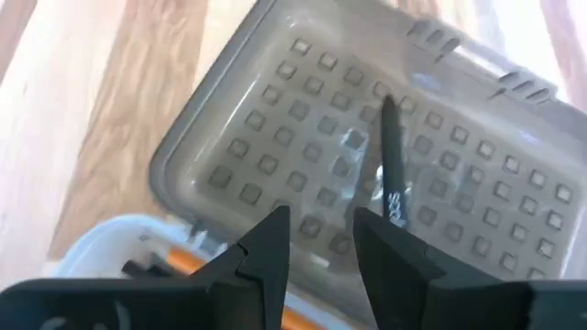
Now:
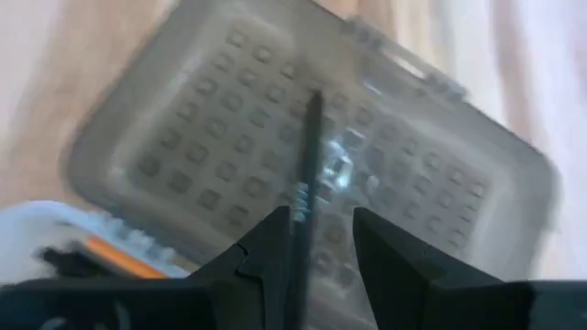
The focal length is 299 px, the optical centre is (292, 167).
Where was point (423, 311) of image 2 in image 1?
on the gripper
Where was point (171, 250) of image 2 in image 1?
hidden
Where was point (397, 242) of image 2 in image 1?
on the gripper
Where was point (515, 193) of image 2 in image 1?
out of view
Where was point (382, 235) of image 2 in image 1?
on the gripper
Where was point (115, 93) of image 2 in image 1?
[186, 107]
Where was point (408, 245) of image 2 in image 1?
on the gripper
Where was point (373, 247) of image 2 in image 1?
on the gripper
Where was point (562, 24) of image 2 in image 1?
out of view
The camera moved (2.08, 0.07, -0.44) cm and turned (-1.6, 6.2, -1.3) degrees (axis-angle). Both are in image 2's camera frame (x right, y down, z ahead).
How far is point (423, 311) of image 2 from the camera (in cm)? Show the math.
Match in image 1: it moves with the camera, so can't triangulate
Depth by eye ≈ 6.1 cm
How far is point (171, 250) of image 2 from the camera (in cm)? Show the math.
Match in image 1: hidden, so can't triangulate
Depth by eye ≈ 13.9 cm
